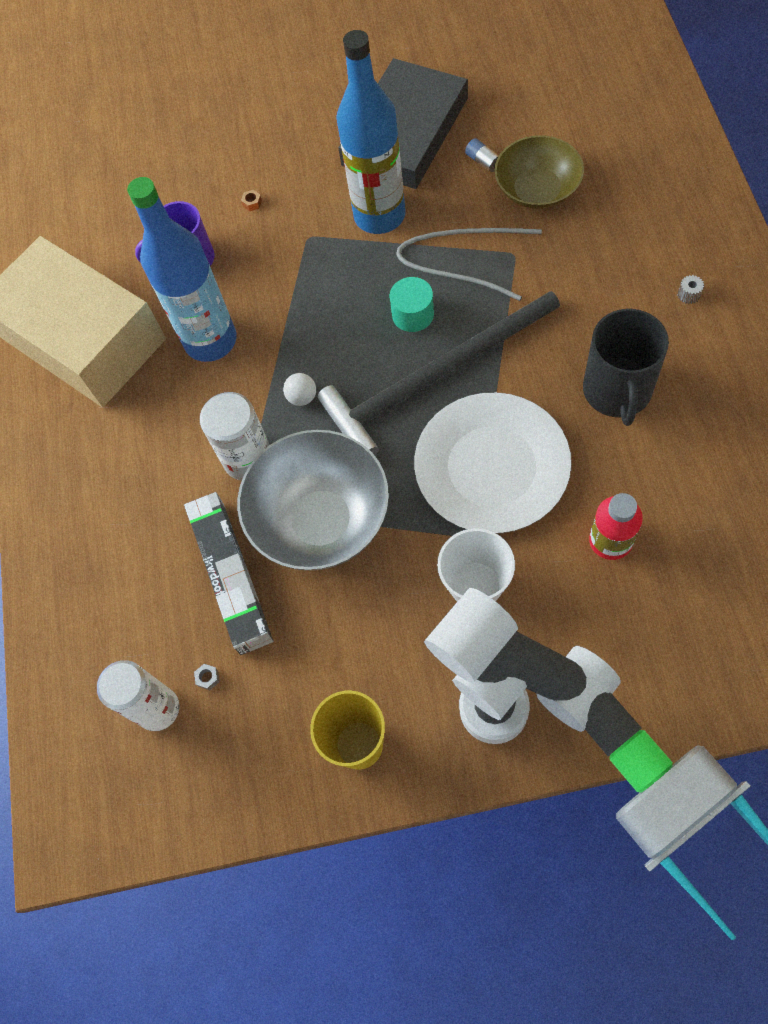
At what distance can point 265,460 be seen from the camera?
1193 mm

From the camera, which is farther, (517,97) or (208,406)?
(517,97)

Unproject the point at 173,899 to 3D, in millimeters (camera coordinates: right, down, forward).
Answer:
(-359, 661, 1640)

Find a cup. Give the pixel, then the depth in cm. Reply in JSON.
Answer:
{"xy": [348, 730], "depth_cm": 110.6}

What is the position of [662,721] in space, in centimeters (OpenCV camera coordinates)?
(31.4, 23.6, 108.3)

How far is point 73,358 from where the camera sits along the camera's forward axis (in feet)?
4.07

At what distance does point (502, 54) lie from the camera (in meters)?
1.50

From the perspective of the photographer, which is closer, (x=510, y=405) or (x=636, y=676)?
(x=636, y=676)

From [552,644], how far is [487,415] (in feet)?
1.01

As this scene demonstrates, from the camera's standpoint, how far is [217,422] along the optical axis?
114.3cm

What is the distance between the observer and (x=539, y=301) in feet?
4.21

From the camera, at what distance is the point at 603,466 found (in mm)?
1210

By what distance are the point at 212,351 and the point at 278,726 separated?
1.688ft

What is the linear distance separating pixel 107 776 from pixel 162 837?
98 millimetres

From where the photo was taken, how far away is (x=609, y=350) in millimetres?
1246

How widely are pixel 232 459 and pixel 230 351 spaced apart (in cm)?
21.4

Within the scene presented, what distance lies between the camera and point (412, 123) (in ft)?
4.62
